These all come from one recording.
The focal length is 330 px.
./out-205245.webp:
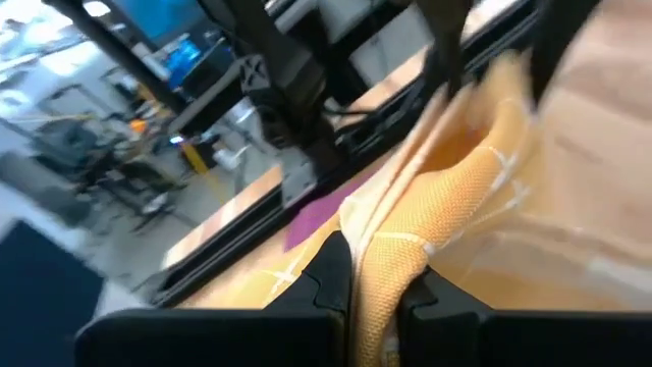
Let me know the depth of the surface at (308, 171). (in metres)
~0.442 m
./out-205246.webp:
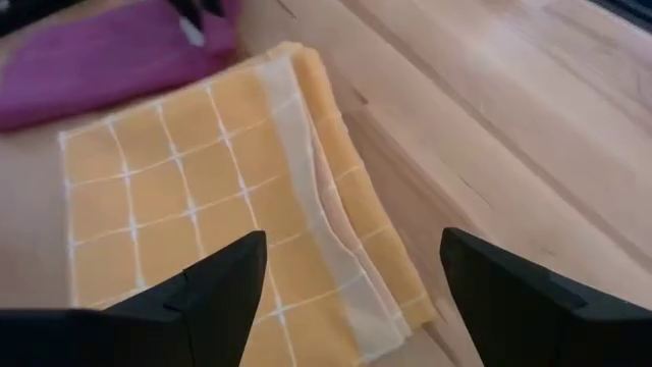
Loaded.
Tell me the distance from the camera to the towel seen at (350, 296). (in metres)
~0.172 m
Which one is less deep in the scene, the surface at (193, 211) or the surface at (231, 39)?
the surface at (193, 211)
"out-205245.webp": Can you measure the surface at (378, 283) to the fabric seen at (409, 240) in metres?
~0.013 m
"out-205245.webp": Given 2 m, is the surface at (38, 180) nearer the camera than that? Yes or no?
no
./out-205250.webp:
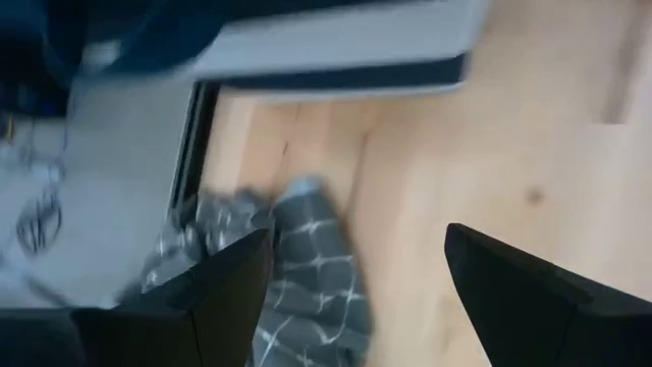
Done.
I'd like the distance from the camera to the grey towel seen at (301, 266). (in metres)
~0.303 m
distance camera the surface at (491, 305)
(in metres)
~0.082 m
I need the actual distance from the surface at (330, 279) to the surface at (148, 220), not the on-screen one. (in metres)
~0.243 m
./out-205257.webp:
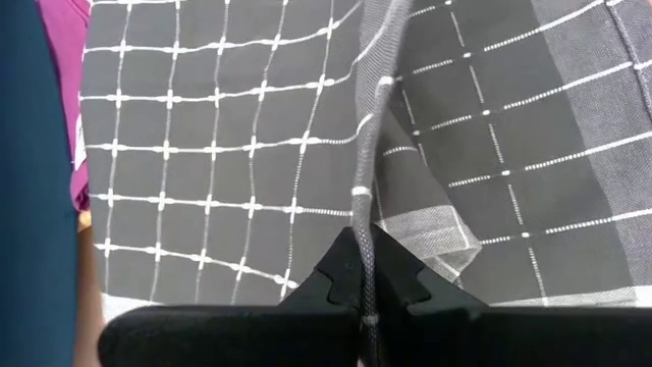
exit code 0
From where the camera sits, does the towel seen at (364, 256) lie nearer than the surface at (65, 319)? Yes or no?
yes
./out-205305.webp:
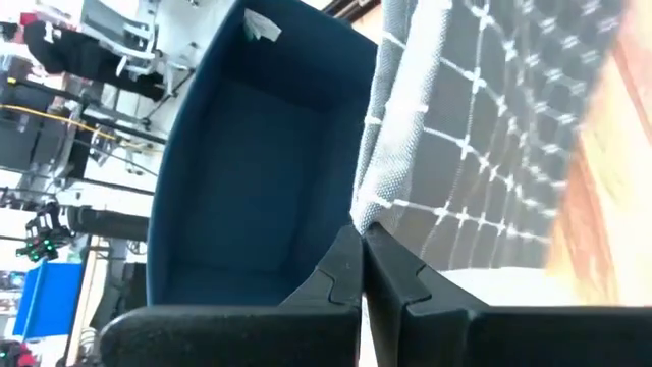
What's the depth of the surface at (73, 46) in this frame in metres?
~2.958 m
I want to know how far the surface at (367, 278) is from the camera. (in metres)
~0.088 m
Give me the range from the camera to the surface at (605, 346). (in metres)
~0.035 m
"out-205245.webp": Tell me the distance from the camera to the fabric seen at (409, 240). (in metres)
~0.078 m
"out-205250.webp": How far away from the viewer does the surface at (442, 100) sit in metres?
~0.264 m
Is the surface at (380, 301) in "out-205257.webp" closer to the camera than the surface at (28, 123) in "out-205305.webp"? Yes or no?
yes
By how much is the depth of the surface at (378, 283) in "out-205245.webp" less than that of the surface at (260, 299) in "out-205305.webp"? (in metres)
0.454 m
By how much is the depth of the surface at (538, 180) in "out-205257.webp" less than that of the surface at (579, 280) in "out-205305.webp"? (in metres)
0.171 m
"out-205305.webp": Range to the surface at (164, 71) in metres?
~3.393 m
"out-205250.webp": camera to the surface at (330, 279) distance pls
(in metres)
~0.292 m
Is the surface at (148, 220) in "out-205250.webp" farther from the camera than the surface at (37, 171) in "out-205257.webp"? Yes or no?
yes
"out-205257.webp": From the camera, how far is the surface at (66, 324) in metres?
~0.258 m
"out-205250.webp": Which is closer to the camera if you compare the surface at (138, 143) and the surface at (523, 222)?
the surface at (523, 222)
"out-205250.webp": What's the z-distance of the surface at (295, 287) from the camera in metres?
~0.306 m
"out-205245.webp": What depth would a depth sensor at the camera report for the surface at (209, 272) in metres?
~0.464 m
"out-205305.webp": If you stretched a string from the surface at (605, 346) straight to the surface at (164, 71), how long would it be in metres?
~3.967 m
